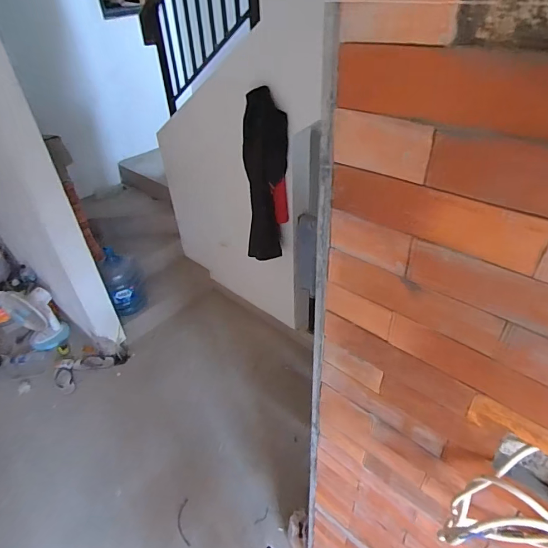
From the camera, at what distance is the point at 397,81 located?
1.194 feet

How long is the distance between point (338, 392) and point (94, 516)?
161.2 cm

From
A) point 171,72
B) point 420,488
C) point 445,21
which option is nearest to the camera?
point 445,21

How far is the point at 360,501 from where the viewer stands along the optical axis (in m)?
0.901

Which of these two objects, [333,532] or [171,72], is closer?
[333,532]

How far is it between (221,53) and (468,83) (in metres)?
1.932

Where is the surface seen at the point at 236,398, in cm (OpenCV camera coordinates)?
(-22.7, 75.0, 233.1)

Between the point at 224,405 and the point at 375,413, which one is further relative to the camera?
the point at 224,405

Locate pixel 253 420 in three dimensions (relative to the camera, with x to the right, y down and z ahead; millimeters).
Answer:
(-117, 847, 2232)

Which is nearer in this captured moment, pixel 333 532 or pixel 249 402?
pixel 333 532

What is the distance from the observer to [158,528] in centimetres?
170.8

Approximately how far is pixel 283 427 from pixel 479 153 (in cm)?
212.0

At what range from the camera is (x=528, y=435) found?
479 mm

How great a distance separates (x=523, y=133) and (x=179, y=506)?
1.990 meters

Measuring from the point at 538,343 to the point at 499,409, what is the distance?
128 mm

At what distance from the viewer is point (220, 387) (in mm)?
2400

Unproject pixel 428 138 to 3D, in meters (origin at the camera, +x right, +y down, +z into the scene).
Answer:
(0.150, -0.131, 0.375)

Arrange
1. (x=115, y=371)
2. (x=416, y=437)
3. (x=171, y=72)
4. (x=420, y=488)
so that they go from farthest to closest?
(x=115, y=371) → (x=171, y=72) → (x=420, y=488) → (x=416, y=437)

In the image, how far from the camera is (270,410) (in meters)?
2.266

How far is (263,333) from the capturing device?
2.571 metres

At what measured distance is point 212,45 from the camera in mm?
1947

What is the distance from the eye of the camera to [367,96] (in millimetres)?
392

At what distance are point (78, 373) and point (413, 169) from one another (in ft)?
8.324
